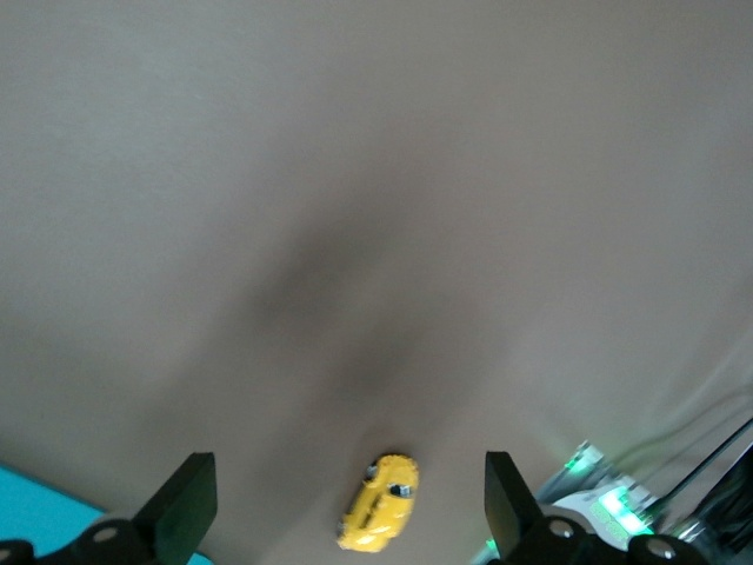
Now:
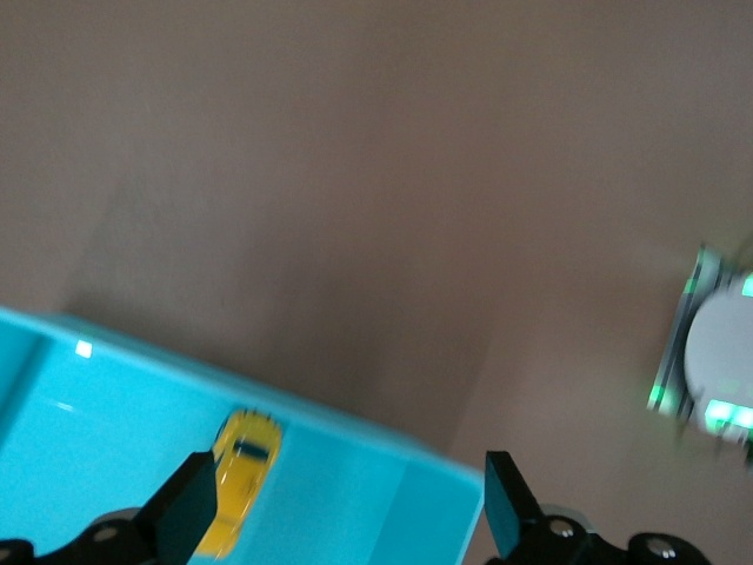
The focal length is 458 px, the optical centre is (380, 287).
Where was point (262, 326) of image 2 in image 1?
[80, 447]
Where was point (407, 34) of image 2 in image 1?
[330, 186]
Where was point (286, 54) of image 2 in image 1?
[174, 185]
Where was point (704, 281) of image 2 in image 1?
[577, 471]
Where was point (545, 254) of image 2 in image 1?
[413, 426]
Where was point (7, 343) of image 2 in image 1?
out of view
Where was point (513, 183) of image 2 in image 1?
[402, 355]
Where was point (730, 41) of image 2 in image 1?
[707, 252]
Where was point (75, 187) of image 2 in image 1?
out of view
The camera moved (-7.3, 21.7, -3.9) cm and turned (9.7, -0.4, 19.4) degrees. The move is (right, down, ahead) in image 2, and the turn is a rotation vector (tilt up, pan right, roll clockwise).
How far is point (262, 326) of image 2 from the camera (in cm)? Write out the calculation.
Match in image 1: (80, 447)
Lens distortion: small
Corrected for the turn = (80, 447) rotated by (-9.7, 0.4, -19.4) degrees = (146, 641)
Disparity in y = 641 - 326 = 315 px
Pixels from centre = 641 - 287 = 354 px
Depth = (focal length · move down - pixels from centre · move ahead) / disparity = (458 · 21.7 - 354 · (-3.9)) / 315 = (9938.6 - (-1380.6)) / 315 = 11319.2 / 315 = 35.9 cm
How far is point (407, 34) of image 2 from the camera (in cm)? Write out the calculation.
Match in image 1: (330, 186)
Lens distortion: small
Corrected for the turn = (330, 186) rotated by (-9.7, 0.4, -19.4) degrees = (317, 285)
Disparity in y = 285 - 34 = 251 px
Pixels from centre = 285 - 287 = -2 px
Depth = (focal length · move down - pixels from centre · move ahead) / disparity = (458 · 21.7 - (-2) · (-3.9)) / 251 = (9938.6 - 7.8) / 251 = 9930.8 / 251 = 39.6 cm
